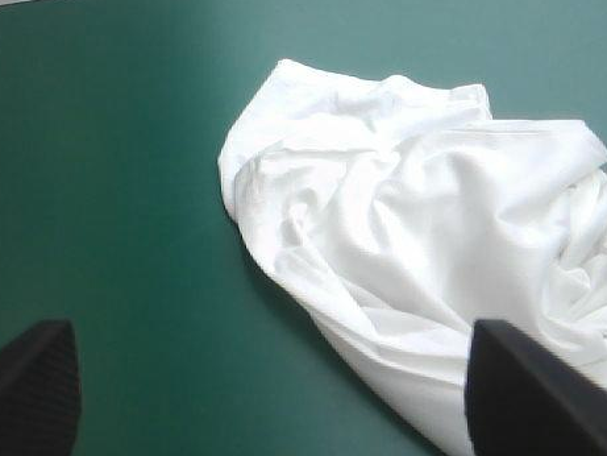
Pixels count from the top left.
Which one is farther, camera-wise: the spot at column 70, row 367 or the spot at column 420, row 239?
Answer: the spot at column 420, row 239
Which is the closer of the two, the spot at column 452, row 428 or the spot at column 485, row 286?
Answer: the spot at column 452, row 428
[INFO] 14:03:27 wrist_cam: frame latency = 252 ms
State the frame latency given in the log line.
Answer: 252 ms
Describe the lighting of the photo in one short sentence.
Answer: The scene is brightly lit, with the palest areas looking nearly washed out.
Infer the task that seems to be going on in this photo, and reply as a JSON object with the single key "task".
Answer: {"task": "handling or folding a piece of fabric"}
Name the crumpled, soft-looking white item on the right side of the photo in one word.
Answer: Cloth
